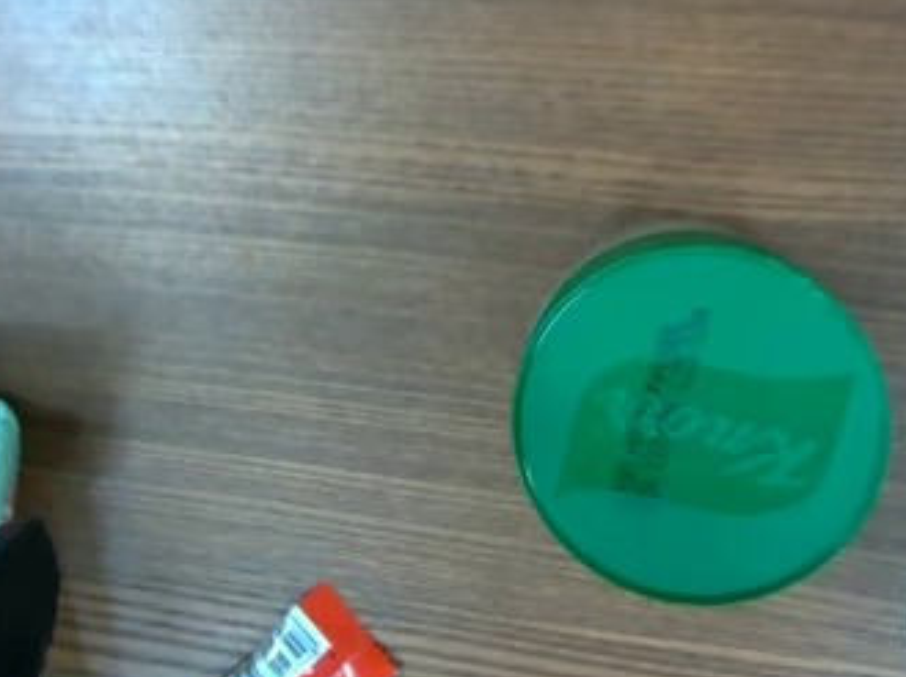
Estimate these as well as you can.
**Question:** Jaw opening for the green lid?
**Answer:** 6.4 cm

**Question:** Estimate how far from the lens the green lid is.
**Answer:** 15.5 cm

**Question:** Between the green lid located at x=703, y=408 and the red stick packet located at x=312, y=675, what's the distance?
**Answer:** 16.8 cm

